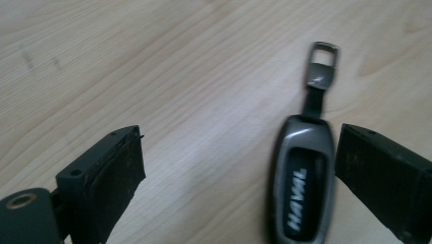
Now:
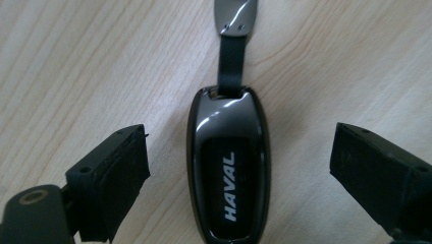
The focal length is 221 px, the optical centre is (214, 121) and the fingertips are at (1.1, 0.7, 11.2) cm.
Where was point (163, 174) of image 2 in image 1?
[240, 176]
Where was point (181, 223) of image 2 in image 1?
[244, 225]
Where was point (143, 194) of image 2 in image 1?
[212, 192]
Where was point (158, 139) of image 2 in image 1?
[244, 148]
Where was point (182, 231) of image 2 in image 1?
[243, 234]
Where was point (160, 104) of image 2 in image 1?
[253, 122]
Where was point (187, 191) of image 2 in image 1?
[259, 195]
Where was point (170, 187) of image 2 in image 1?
[243, 189]
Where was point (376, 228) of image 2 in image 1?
out of view
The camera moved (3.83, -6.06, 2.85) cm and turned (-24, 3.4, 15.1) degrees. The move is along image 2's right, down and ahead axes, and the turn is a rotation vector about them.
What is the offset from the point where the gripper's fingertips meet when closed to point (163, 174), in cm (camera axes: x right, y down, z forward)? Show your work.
In image 1: (240, 176)
Lens distortion: small
Corrected for the turn = (240, 176) rotated by (24, -3.4, -15.1) degrees = (228, 76)
Disparity in y = 76 - 174 = -98 px
Pixels from centre = 76 - 121 = -45 px
Depth = (focal length × move down - pixels from centre × move ahead) / disparity = (221 × (-6.06) - (-45) × 2.85) / (-98) = (-1339.26 - (-128.25)) / (-98) = -1211.01 / (-98) = 12.4 cm
Right of the camera = (x - centre x) × depth / focal length = (163 - 214) × 12.4 / 221 = -2.9 cm
Down from the camera = (y - centre y) × depth / focal length = (174 - 121) × 12.4 / 221 = 3.0 cm
From the fingertips = (right, down, depth) - fingertips = (-2.9, 3.0, 12.4) - (1.1, 0.7, 11.2) = (-4.0, 2.3, 1.2) cm
Would closing now pinch that exact spot? no
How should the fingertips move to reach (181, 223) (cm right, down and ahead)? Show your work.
In image 1: (244, 225)
Lens distortion: small
Corrected for the turn = (244, 225) rotated by (24, -3.4, -15.1) degrees = (241, 118)
Disparity in y = 118 - 223 = -105 px
Pixels from centre = 118 - 121 = -3 px
Depth = (focal length × move down - pixels from centre × move ahead) / disparity = (221 × (-6.06) - (-3) × 2.85) / (-105) = (-1339.26 - (-8.55)) / (-105) = -1330.71 / (-105) = 12.7 cm
Right of the camera = (x - centre x) × depth / focal length = (181 - 214) × 12.7 / 221 = -1.9 cm
Down from the camera = (y - centre y) × depth / focal length = (223 - 121) × 12.7 / 221 = 5.9 cm
From the fingertips = (right, down, depth) - fingertips = (-1.9, 5.9, 12.7) - (1.1, 0.7, 11.2) = (-3.0, 5.2, 1.5) cm
Would closing now pinch that exact spot? no
